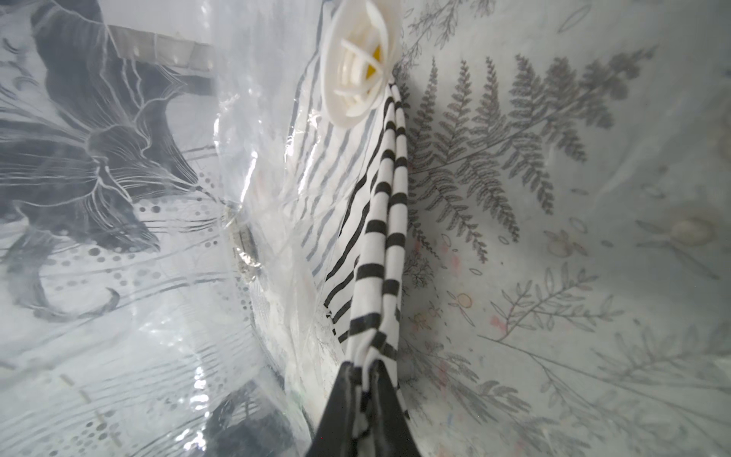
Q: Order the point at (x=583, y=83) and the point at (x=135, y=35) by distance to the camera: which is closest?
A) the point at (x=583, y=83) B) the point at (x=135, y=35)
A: A)
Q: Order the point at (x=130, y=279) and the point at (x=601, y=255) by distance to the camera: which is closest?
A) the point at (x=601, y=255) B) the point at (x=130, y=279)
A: A)
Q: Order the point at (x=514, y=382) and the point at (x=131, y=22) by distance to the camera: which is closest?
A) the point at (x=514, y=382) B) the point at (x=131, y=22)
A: A)
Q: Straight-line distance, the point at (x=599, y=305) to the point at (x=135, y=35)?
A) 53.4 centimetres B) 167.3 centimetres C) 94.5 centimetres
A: A)
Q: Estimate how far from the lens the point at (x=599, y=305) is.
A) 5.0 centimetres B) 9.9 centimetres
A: B)
